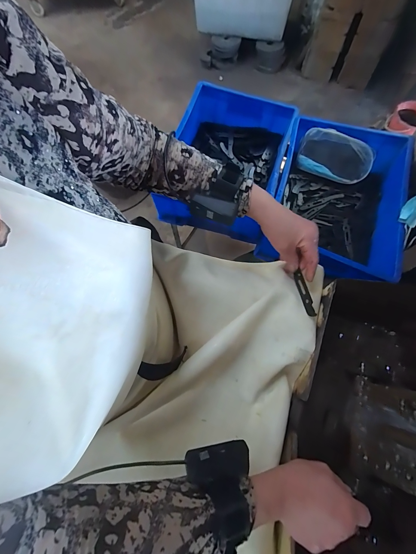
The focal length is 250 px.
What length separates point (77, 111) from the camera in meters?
0.210

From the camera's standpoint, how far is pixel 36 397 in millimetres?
162

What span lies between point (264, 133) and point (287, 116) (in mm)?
88

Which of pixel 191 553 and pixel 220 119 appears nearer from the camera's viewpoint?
pixel 191 553

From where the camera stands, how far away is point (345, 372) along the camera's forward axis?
521mm

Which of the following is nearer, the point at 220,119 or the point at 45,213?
the point at 45,213

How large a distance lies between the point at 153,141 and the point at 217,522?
1.494ft

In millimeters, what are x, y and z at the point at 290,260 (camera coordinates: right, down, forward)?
(135, -27, 409)

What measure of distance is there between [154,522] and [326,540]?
21.0cm

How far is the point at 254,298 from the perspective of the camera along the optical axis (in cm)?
40.8

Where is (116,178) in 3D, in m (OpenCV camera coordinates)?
(-0.124, -0.133, 0.337)

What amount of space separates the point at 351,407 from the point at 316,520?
0.247 m

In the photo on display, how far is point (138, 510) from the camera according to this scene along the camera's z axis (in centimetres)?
23.8

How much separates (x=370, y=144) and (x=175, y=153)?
1.964 ft

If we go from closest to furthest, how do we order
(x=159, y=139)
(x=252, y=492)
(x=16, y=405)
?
(x=16, y=405) < (x=252, y=492) < (x=159, y=139)

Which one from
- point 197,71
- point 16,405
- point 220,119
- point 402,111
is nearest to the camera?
point 16,405

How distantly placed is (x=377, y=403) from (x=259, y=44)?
2224 millimetres

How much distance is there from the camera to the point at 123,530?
220 mm

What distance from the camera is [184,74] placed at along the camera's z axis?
1.832m

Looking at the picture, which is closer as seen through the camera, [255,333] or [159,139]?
[159,139]

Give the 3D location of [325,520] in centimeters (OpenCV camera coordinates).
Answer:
(13.5, 28.0, 28.6)

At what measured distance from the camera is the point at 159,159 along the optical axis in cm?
35.5

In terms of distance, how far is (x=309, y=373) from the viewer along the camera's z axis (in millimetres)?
388
